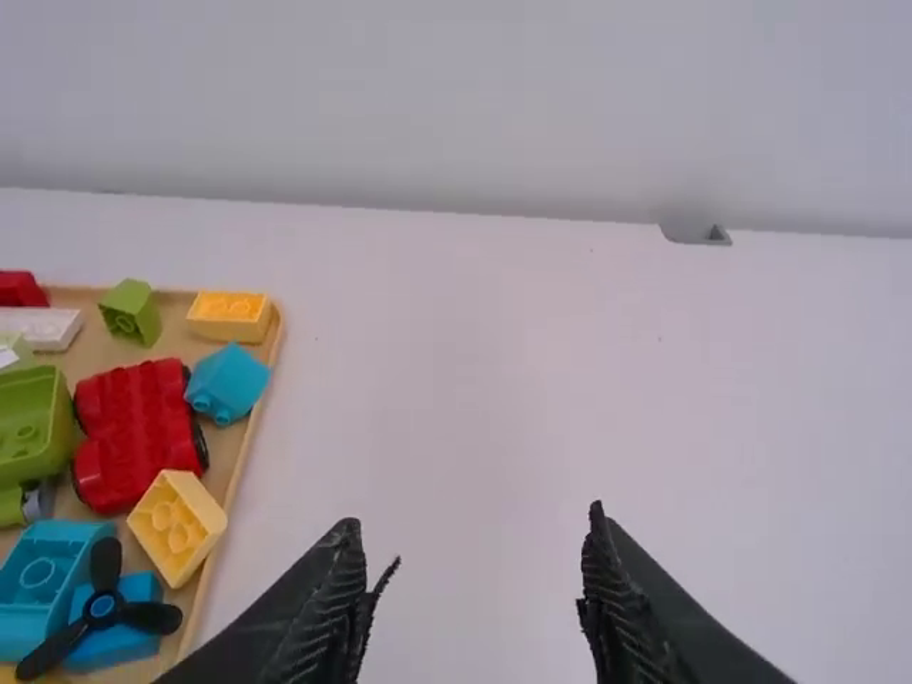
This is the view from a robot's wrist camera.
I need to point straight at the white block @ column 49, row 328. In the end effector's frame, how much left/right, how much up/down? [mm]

280 millimetres to the left, then 78 millimetres down

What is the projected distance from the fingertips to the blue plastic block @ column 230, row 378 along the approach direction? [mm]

216 millimetres

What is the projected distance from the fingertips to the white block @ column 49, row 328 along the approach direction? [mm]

265 millimetres

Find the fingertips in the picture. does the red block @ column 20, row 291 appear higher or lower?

higher

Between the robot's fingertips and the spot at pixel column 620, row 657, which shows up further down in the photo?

the spot at pixel column 620, row 657

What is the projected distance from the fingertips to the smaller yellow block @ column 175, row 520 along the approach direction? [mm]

132 millimetres

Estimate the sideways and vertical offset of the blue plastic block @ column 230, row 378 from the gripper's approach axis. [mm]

141 millimetres to the left, then 88 millimetres down

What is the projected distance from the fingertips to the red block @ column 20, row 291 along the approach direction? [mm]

283 millimetres

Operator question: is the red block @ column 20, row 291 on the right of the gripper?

no

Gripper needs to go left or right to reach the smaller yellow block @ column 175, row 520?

left

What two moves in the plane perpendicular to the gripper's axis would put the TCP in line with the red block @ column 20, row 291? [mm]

305 millimetres to the left, then 58 millimetres down

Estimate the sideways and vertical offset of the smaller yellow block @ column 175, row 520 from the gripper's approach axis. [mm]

141 millimetres to the left, then 119 millimetres down

